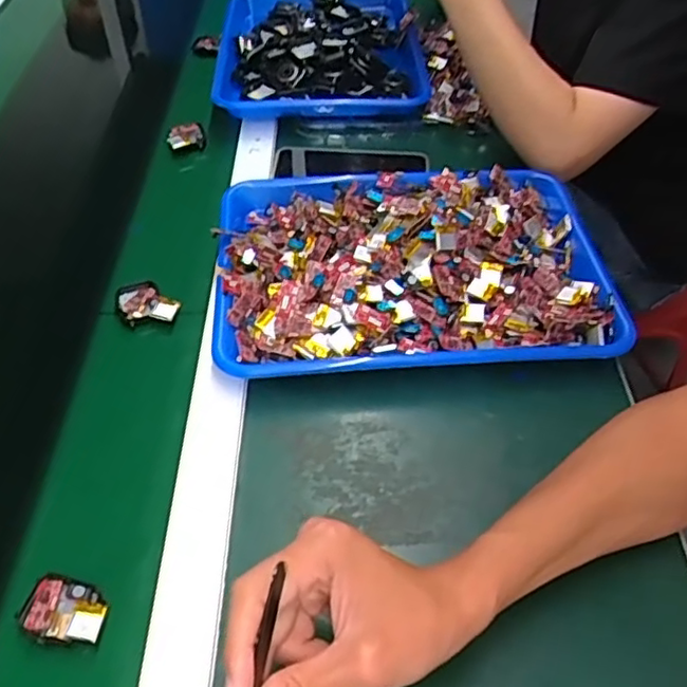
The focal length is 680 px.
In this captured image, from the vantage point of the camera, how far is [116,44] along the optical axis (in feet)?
5.241

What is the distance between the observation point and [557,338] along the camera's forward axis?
530mm

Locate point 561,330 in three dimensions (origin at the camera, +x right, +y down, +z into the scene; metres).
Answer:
(0.169, -0.010, 0.525)

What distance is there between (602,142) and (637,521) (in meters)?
0.420

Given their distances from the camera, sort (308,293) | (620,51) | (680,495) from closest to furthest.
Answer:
(680,495) → (308,293) → (620,51)

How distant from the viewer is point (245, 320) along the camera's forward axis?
21.47 inches

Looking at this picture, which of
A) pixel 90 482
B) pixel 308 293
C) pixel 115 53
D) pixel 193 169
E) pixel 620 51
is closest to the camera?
pixel 90 482

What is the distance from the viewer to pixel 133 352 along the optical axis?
22.44 inches

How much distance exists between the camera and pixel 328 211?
0.611 meters

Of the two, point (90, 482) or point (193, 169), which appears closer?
point (90, 482)

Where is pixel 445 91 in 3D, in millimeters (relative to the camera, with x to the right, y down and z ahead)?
(118, -291, 786)

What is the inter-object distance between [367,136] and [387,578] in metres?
0.560

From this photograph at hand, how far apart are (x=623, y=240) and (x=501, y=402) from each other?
0.435 m

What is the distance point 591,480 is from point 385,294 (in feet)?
0.745

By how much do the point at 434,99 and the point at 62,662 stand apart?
66.1 centimetres

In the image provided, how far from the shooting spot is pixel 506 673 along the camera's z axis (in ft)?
1.282

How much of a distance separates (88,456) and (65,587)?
10.5 cm

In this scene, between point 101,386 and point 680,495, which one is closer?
point 680,495

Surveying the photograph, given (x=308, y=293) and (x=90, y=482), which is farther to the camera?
(x=308, y=293)

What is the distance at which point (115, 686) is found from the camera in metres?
0.391

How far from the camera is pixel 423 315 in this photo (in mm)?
550

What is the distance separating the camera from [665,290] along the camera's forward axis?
3.008 feet

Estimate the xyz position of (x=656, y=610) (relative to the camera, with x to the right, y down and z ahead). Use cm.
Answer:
(19.0, 16.1, 41.1)
